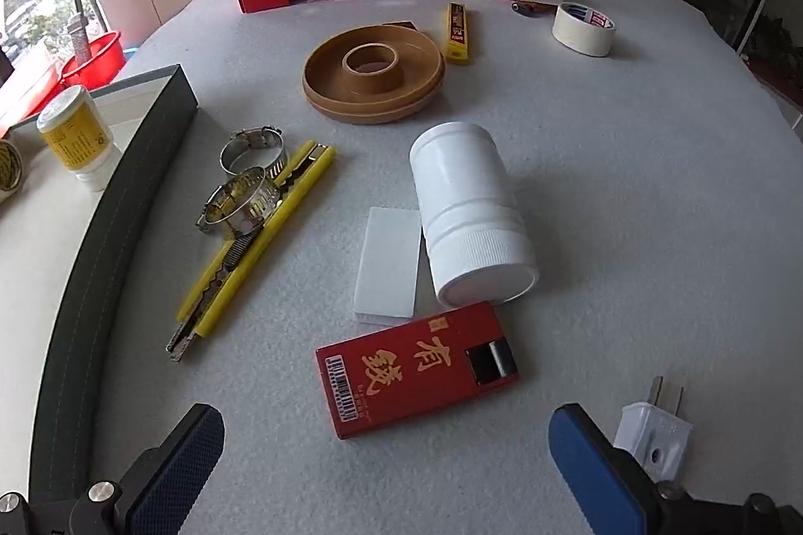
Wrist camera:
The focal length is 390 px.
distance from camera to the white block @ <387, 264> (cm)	15.2
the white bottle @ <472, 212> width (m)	0.036
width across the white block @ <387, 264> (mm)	24
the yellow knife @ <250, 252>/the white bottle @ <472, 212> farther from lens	yellow knife
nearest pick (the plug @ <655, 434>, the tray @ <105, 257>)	plug
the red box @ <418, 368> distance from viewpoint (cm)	13.4
